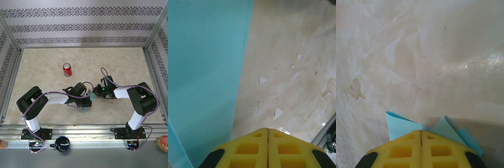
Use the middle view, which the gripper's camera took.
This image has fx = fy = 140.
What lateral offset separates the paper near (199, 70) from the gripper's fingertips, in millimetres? Left: 37 millimetres.
